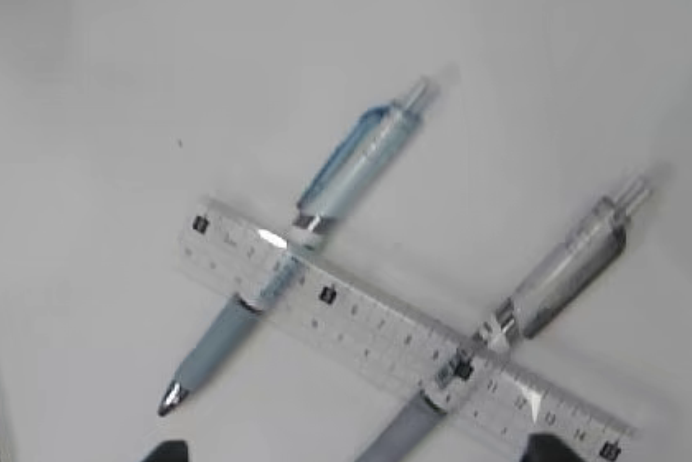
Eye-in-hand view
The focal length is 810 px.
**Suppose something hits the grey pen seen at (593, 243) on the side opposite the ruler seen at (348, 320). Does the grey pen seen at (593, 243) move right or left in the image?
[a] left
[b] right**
[a]

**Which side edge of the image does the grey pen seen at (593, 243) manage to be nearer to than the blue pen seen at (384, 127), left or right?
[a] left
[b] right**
[b]

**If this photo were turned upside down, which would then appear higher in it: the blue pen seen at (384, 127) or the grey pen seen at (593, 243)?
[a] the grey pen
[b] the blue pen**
[a]

